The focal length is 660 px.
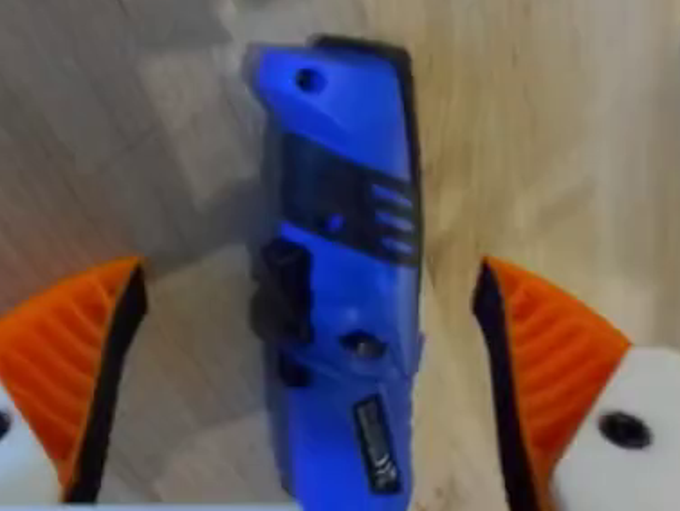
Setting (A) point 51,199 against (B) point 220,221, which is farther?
(B) point 220,221

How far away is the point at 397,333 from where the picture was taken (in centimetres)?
20.4

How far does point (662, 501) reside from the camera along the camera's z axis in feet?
0.36

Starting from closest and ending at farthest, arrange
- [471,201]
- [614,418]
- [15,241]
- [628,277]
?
1. [614,418]
2. [15,241]
3. [471,201]
4. [628,277]

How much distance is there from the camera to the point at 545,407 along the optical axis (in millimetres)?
133

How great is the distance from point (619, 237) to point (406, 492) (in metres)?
0.17

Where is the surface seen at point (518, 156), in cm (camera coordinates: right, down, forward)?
(6.9, -3.8, 26.0)

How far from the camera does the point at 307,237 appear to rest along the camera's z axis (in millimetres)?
185

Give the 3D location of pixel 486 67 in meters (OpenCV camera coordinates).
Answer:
(0.050, -0.065, 0.231)

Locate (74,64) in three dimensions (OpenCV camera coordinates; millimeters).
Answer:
(-65, -47, 158)

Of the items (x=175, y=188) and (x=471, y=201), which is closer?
(x=175, y=188)

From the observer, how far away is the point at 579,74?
0.26 m

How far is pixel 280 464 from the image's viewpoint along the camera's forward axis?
10.37 inches

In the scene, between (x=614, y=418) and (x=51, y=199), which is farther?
(x=51, y=199)

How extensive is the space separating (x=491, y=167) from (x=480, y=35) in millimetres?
52

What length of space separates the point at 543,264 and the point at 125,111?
201 mm

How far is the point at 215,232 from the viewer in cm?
20.1

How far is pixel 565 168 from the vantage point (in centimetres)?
27.9

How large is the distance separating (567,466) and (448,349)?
0.570 feet

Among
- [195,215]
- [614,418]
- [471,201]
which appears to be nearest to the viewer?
[614,418]

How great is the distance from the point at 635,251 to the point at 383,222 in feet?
0.67

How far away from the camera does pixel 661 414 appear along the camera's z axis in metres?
0.13

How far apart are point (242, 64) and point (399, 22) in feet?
0.18
